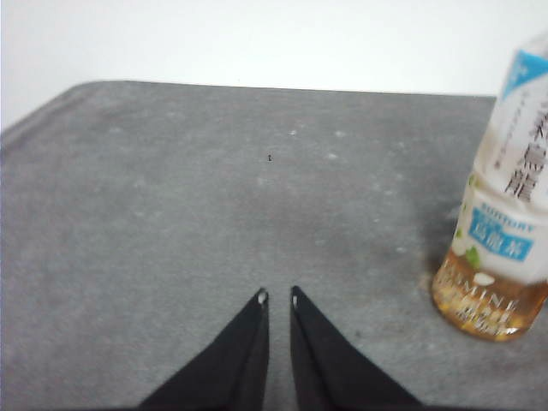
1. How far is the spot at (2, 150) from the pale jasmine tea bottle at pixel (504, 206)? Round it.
21 inches.
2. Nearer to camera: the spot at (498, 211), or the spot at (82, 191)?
The spot at (498, 211).
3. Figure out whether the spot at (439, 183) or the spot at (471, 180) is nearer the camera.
The spot at (471, 180).
